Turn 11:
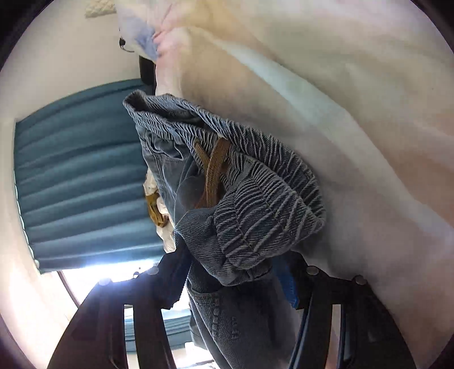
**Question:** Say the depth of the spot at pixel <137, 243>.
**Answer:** 1353 mm

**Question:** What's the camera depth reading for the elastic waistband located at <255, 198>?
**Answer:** 89 mm

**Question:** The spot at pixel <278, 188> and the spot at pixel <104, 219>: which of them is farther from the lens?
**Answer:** the spot at pixel <104, 219>

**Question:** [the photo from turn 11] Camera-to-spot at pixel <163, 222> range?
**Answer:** 1077 mm

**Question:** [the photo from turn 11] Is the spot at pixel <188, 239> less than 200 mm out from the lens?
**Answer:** yes

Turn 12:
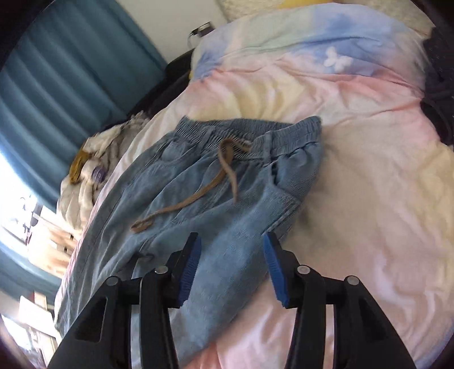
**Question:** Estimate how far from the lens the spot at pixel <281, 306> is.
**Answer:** 138 mm

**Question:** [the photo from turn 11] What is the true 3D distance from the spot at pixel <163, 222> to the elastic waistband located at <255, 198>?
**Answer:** 1106 mm

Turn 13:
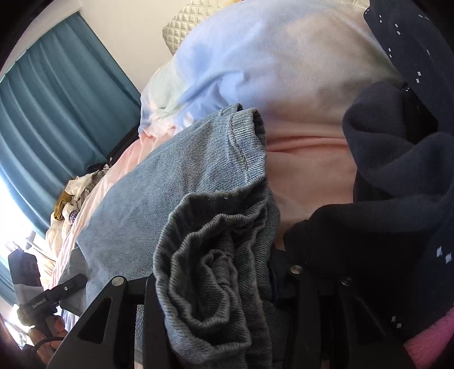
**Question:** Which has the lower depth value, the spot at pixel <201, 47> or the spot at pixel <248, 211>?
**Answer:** the spot at pixel <248, 211>

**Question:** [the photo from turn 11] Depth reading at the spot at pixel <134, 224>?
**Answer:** 1354 mm

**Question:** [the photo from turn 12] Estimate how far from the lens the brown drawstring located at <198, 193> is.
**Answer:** 272 mm

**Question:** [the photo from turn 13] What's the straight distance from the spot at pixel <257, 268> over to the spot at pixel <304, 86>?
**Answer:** 146 mm

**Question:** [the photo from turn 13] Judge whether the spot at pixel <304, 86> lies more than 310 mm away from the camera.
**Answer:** no

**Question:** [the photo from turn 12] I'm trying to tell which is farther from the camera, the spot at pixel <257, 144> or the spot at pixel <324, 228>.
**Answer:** the spot at pixel <257, 144>

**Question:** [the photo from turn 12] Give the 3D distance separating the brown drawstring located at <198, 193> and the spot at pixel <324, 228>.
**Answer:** 190 mm

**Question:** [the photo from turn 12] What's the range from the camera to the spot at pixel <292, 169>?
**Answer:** 203 mm

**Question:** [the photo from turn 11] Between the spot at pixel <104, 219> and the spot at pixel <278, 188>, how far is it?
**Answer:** 1631 mm

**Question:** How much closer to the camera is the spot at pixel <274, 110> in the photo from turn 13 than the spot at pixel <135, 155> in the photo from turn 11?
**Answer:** 1190 mm

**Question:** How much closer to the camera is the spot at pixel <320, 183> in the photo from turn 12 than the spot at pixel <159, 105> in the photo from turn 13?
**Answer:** 250 mm

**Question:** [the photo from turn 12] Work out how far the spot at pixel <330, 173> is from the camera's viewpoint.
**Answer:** 209 mm

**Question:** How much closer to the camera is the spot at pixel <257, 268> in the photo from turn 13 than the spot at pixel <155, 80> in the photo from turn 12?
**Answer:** 1322 mm

